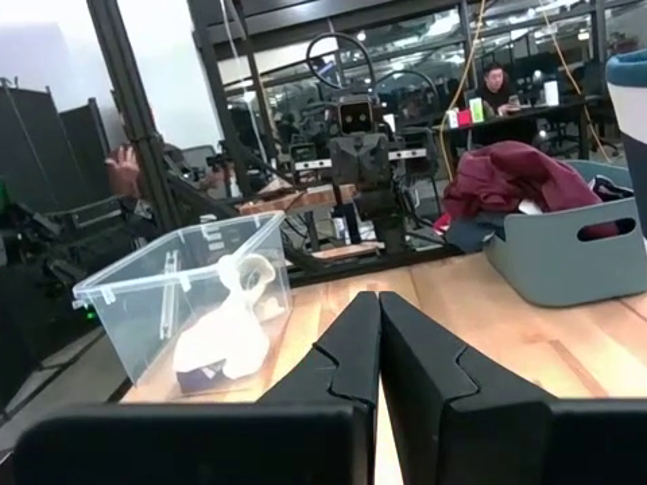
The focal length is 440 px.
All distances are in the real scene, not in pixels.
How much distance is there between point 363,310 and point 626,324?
457 millimetres

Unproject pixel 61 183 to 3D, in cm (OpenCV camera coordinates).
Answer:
(-190.7, -42.7, 326.2)

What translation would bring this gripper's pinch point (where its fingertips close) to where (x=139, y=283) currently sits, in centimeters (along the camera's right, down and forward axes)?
(-19.5, 2.2, 32.8)

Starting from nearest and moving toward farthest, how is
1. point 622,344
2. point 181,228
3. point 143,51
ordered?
1. point 622,344
2. point 181,228
3. point 143,51

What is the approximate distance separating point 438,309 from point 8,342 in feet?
9.591

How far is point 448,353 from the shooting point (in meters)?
0.071

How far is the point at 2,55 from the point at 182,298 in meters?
3.710

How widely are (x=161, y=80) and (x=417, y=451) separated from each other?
425.6 cm

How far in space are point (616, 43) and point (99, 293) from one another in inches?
194.01

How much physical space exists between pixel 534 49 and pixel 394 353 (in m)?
4.895

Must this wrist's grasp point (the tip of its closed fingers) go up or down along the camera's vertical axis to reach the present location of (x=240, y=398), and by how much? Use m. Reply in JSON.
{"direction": "down", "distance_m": 0.148}

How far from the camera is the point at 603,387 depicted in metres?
0.355

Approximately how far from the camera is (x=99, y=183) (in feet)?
11.770

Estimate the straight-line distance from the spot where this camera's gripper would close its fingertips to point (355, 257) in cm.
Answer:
68.4

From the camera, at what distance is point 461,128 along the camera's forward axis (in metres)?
4.190

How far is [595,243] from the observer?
1.467ft

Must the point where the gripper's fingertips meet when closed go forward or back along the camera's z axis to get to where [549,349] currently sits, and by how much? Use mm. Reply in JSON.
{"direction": "forward", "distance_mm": 314}

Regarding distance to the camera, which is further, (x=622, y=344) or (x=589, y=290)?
(x=589, y=290)

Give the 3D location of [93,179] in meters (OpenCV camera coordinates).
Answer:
(-1.832, -0.501, 3.572)

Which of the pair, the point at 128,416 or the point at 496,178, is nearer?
the point at 128,416

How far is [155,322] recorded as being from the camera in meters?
0.468

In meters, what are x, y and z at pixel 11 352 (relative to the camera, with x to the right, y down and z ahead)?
(-1.836, 0.648, 2.650)

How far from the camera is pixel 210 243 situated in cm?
69.2

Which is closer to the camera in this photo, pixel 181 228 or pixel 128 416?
pixel 128 416

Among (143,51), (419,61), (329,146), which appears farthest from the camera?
(419,61)

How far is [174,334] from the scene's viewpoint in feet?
1.579

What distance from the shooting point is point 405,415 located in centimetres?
7.7
